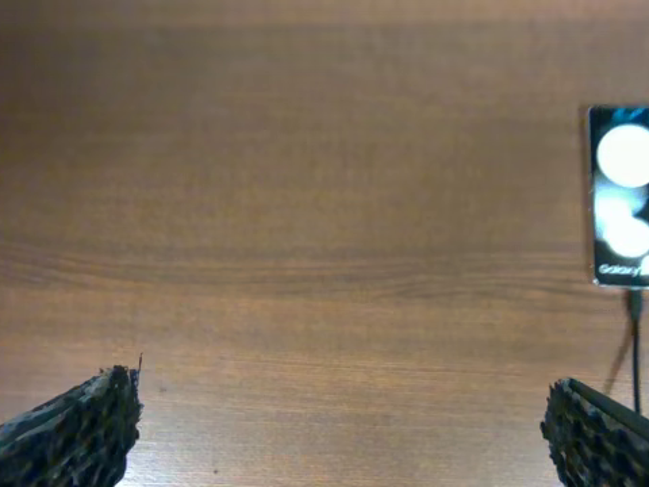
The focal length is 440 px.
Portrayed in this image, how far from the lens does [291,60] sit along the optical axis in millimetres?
444

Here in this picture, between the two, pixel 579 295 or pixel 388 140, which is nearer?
pixel 579 295

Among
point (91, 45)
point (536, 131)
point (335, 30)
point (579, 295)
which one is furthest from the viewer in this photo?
point (91, 45)

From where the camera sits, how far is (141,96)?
0.458 meters

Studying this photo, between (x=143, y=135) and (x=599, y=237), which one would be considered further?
(x=143, y=135)

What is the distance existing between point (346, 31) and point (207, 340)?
329 mm

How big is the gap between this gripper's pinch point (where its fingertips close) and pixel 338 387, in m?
0.299

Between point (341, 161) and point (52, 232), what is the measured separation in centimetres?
29.0

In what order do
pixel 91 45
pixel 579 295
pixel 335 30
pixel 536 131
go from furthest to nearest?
pixel 91 45, pixel 335 30, pixel 536 131, pixel 579 295

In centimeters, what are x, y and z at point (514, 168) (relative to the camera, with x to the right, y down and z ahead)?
(17.5, -6.9, 39.4)

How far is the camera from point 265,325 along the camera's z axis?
39.8 cm

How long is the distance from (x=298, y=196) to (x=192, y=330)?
156 millimetres

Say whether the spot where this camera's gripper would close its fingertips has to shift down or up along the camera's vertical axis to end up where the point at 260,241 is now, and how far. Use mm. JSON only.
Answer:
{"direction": "up", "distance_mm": 36}

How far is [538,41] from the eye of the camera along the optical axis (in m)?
0.413

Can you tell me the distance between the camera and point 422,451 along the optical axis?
361mm

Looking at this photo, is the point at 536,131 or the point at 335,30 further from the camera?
the point at 335,30

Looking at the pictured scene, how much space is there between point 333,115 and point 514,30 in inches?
7.77

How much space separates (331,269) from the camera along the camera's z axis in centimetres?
40.0

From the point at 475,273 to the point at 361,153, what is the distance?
15.3 cm

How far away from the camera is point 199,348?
0.402 meters

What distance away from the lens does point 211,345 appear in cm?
40.1

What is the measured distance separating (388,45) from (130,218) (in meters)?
0.304

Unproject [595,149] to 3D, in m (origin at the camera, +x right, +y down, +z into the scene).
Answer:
(0.246, -0.085, 0.381)

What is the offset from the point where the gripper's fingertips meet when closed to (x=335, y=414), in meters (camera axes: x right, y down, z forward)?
(0.005, 0.113, 0.281)

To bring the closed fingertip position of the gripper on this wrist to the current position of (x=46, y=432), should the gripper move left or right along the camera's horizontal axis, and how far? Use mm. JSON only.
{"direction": "left", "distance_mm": 47}

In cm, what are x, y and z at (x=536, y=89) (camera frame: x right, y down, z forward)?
(20.2, -14.6, 40.5)

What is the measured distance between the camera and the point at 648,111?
381 mm
